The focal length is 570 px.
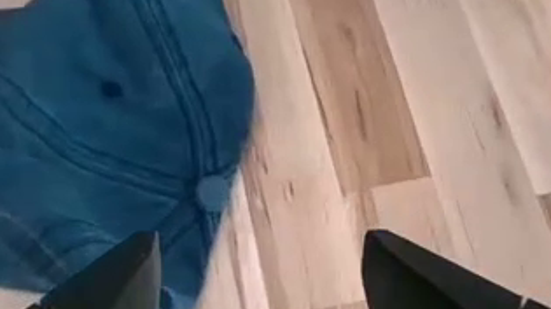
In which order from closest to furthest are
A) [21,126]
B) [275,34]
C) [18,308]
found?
1. [21,126]
2. [18,308]
3. [275,34]

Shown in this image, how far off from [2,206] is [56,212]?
0.071 feet

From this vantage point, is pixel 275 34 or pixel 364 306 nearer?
pixel 364 306

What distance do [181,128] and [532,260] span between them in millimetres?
171

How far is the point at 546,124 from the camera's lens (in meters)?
0.292

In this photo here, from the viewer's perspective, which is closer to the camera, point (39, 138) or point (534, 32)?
point (39, 138)

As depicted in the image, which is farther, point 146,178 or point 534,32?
point 534,32

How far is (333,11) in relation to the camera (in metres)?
0.312

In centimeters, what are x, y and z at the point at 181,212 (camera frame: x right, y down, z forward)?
(-4.4, 2.6, 25.6)

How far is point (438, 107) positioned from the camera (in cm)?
29.4

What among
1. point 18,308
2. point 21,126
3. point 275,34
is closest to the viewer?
point 21,126

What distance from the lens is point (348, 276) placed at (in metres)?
0.263

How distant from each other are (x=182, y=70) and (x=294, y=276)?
10.8cm

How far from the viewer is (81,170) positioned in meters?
0.242

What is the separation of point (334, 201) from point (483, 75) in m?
0.102

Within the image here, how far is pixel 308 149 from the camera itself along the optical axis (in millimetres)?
284

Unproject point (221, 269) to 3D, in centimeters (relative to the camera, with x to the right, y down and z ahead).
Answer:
(-2.6, 5.3, 26.2)

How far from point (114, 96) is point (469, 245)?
0.176 m

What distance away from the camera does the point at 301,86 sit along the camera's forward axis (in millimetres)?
296

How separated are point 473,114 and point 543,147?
36mm

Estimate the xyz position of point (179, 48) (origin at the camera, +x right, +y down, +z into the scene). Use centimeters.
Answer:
(-4.5, -4.9, 26.0)

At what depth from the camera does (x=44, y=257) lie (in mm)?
231

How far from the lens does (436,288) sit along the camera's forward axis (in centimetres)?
8.1
